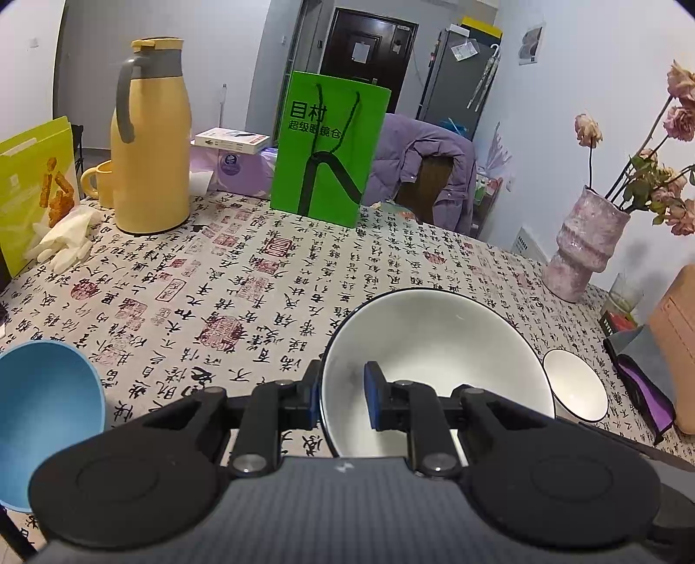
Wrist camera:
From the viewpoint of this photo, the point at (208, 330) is 34.5 cm away.
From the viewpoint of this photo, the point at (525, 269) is 67.4 cm away.
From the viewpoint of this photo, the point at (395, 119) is 114.7 cm away.
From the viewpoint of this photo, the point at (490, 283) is 58.2 cm away.
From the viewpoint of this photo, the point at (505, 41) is 206.4 cm away.
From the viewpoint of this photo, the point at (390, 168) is 119.2 cm away.
